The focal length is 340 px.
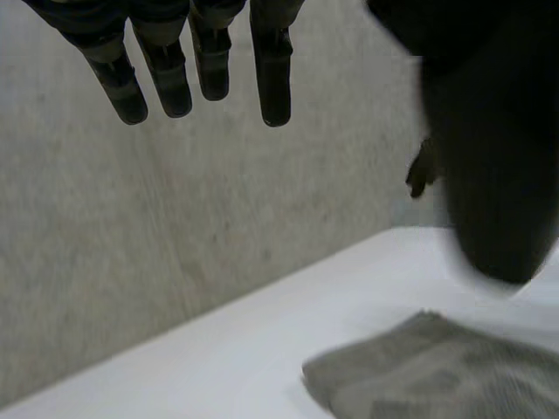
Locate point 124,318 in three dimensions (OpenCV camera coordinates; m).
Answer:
(-0.299, 0.203, 0.653)

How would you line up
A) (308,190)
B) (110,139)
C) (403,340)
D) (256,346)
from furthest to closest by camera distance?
1. (308,190)
2. (110,139)
3. (256,346)
4. (403,340)

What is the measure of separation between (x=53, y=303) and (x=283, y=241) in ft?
1.594

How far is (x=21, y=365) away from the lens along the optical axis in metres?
0.568

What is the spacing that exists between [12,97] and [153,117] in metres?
0.227

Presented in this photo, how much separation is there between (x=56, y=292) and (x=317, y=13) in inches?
35.72

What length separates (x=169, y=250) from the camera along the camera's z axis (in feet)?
2.302

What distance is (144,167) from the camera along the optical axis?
2.236 ft

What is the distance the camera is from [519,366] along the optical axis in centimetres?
31.8

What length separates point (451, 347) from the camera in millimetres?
377

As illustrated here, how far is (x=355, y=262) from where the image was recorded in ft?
2.675

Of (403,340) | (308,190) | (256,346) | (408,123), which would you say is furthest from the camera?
(408,123)

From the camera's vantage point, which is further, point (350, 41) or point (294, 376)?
point (350, 41)

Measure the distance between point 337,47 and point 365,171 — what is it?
1.180 ft

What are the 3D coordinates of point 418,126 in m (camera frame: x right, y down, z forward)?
(0.466, -0.291, 1.150)

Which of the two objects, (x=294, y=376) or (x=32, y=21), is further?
(x=32, y=21)

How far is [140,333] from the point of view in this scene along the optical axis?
667 mm

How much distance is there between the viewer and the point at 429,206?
102.0 cm

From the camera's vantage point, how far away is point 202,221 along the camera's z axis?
0.741 m

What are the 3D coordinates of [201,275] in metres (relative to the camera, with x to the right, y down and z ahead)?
(-0.170, 0.135, 0.736)

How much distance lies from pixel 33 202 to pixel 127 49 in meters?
0.341

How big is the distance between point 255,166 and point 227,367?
1.523ft

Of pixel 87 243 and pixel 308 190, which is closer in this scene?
pixel 87 243
